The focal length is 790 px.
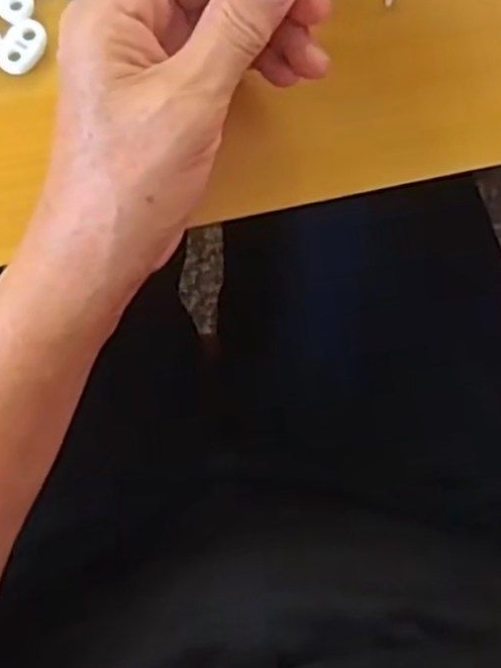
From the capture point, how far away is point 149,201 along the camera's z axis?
0.804 feet

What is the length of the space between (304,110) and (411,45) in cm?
5.2

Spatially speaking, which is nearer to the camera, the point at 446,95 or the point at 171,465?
the point at 446,95

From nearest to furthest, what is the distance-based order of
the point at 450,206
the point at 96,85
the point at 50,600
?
1. the point at 96,85
2. the point at 50,600
3. the point at 450,206

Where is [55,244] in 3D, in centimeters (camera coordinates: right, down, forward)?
(-6.4, -2.9, 25.2)

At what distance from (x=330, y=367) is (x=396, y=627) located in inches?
5.04

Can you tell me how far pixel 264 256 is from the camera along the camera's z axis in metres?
0.423

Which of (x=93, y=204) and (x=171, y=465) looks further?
(x=171, y=465)

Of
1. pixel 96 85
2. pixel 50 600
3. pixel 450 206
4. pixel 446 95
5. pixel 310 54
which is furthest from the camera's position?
pixel 450 206

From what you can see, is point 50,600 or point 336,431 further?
point 336,431

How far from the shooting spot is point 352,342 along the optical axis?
425 millimetres

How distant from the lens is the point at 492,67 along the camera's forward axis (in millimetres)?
324

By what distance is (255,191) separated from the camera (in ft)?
1.088

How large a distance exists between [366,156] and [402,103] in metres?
0.027

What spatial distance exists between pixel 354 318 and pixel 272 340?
0.045 metres

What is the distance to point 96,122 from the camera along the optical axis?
9.42 inches

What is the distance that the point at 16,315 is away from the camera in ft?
0.840

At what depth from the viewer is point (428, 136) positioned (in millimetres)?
336

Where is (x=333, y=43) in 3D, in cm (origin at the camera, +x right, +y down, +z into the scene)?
(3.5, -12.3, 32.5)

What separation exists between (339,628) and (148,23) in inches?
9.86

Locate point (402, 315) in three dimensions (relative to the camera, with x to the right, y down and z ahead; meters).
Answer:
(0.078, -0.011, 0.423)

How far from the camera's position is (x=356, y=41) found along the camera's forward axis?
325 mm

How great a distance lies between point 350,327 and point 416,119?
126mm
